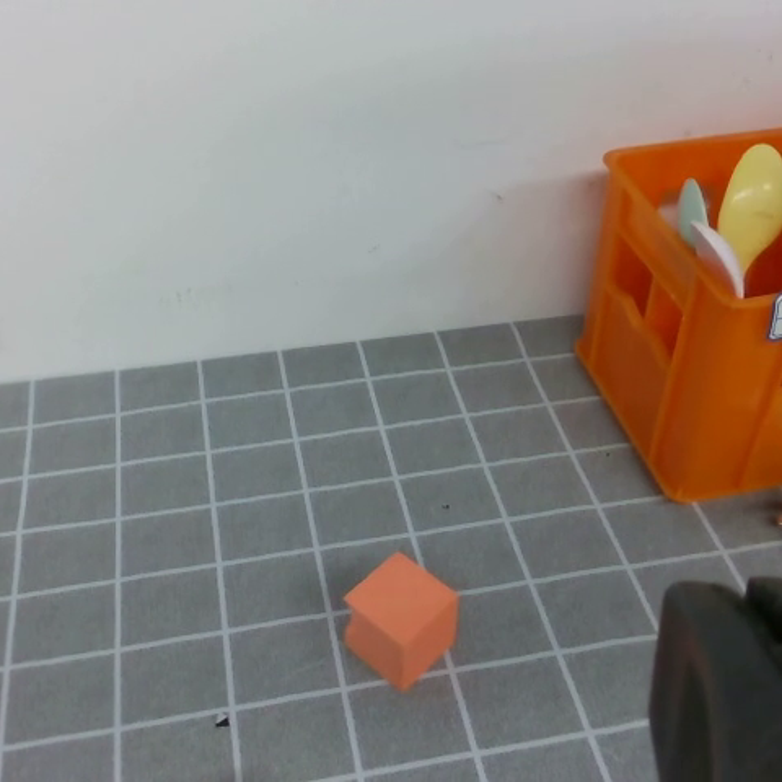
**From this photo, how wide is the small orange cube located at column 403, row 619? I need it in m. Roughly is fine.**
Looks like 0.05 m.

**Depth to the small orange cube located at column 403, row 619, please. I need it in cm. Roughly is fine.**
About 43 cm from the camera.

